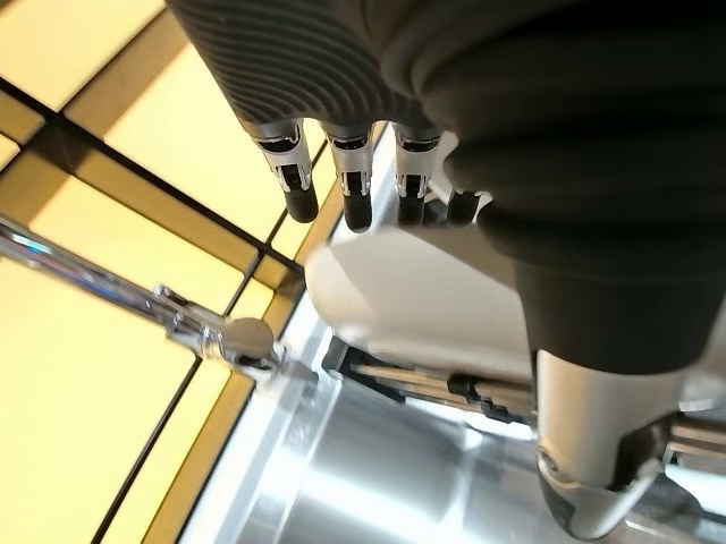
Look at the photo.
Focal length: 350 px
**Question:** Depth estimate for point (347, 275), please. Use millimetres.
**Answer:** 152 millimetres.

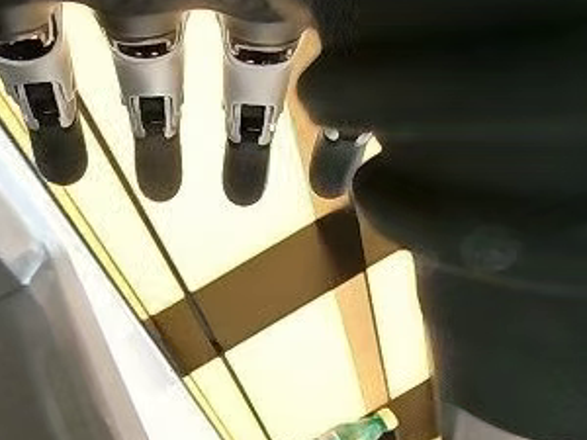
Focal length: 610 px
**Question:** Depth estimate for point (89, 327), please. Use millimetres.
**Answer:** 347 millimetres.

